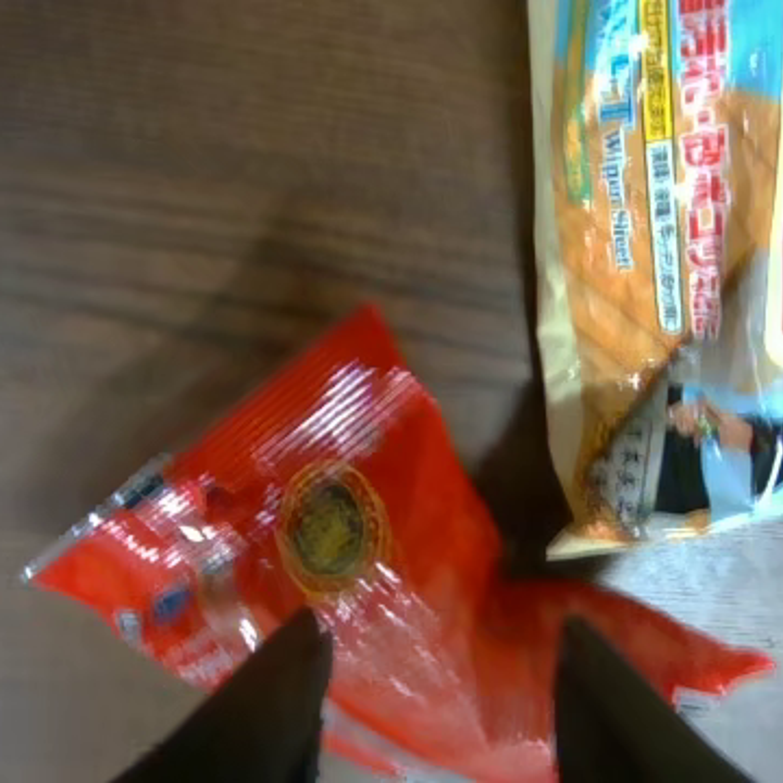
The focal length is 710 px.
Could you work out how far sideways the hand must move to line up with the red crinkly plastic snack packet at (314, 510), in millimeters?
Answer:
26 mm to the left, approximately.
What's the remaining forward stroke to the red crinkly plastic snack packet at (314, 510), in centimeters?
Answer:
Approximately 5.3 cm.
